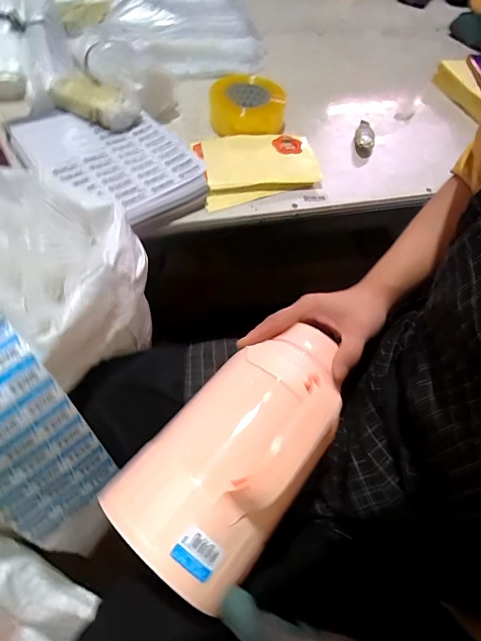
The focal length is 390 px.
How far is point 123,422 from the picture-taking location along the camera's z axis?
422 millimetres

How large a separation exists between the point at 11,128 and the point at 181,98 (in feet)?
0.98

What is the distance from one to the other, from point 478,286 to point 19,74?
82.4cm

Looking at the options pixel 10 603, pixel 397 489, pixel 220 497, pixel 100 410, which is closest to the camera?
pixel 220 497

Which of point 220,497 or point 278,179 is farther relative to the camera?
point 278,179

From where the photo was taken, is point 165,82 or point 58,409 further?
point 165,82

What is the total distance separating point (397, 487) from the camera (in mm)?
363

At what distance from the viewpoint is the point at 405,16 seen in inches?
40.40

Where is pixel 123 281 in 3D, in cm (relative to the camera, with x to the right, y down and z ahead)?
(-12.7, -4.2, 42.0)

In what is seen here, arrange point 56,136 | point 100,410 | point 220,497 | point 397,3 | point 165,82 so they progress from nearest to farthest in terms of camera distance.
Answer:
point 220,497
point 100,410
point 56,136
point 165,82
point 397,3

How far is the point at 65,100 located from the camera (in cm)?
65.2

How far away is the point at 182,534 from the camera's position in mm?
279

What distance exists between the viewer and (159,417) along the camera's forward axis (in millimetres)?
435

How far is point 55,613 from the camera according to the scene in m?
0.53

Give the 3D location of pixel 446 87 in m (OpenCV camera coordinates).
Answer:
(0.419, -0.475, 0.789)

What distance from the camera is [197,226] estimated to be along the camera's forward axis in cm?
59.5

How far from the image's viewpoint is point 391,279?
425mm

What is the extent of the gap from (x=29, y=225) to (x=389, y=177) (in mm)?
568

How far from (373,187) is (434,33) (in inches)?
27.65

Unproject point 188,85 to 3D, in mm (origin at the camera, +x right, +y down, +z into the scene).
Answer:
(-101, -455, 752)

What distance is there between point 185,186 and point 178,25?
1.592ft

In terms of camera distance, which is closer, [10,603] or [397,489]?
[397,489]

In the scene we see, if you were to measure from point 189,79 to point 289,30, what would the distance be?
0.33 metres
